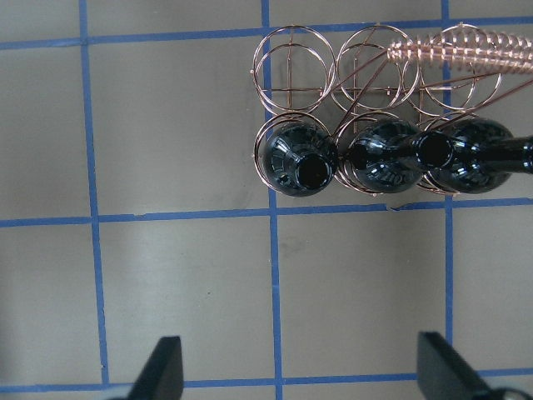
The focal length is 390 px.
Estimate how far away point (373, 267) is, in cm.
53.0
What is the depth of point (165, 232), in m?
0.531
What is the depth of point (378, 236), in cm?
52.7
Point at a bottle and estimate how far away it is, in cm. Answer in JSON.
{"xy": [301, 157], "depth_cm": 26.7}
